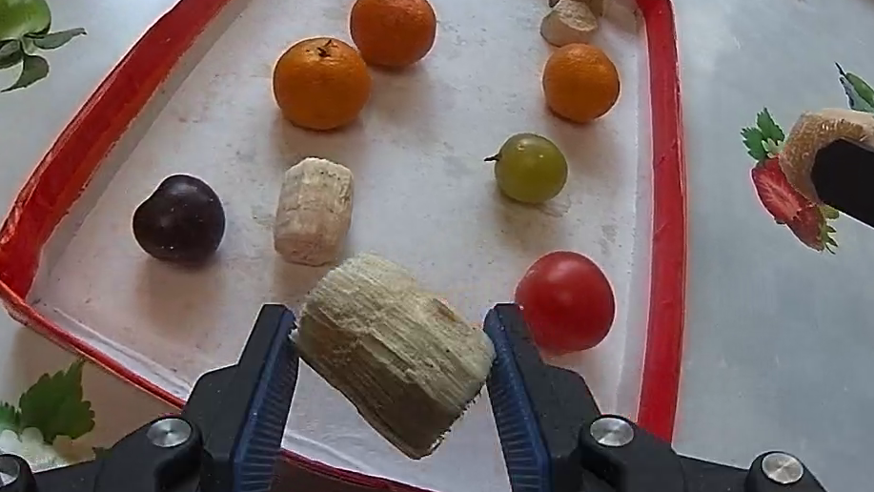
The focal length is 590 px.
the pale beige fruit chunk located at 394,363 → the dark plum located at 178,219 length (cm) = 9
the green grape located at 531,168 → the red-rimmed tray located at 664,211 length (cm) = 6
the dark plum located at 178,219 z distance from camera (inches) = 6
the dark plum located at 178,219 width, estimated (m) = 0.03
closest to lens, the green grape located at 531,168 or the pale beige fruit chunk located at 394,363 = pale beige fruit chunk
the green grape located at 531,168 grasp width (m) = 0.03
